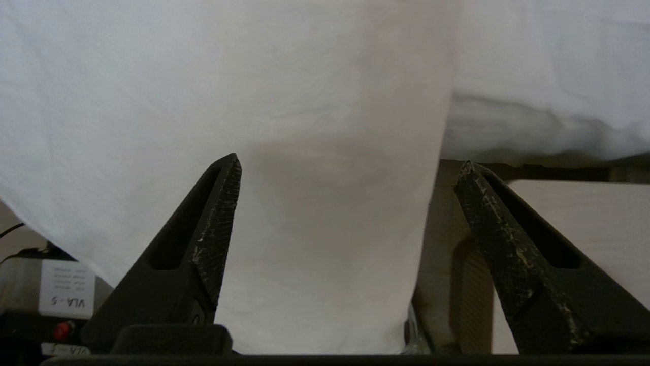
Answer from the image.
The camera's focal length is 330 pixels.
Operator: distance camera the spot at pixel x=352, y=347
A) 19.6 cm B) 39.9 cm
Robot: A
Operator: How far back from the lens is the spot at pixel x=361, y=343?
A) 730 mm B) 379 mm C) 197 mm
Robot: C
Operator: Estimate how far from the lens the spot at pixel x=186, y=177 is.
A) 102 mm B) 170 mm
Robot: B
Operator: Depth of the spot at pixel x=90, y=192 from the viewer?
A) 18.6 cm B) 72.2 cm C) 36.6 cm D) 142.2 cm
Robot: A
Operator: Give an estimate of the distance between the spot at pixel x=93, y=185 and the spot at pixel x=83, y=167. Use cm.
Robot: 1.1 cm.
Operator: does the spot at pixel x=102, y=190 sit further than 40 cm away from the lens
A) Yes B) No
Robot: B
